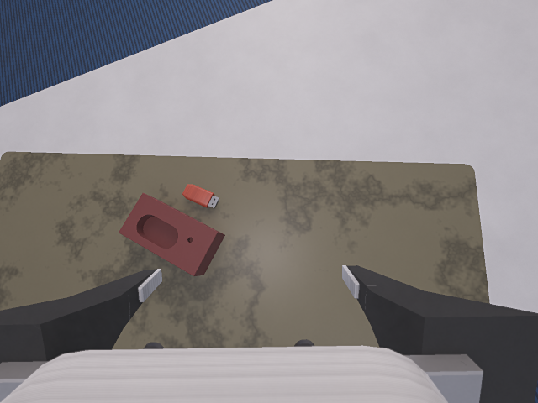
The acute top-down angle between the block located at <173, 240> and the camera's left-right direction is 27 degrees.
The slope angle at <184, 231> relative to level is 0 degrees.
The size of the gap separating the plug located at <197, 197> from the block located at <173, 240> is 0.017 metres.
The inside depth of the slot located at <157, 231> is 0.013 metres.
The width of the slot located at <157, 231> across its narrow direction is 0.026 metres.
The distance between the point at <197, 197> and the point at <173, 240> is 0.058 metres.
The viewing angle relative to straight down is 15 degrees.
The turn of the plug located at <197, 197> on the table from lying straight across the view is 24 degrees.
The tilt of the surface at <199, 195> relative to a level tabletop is 0 degrees.
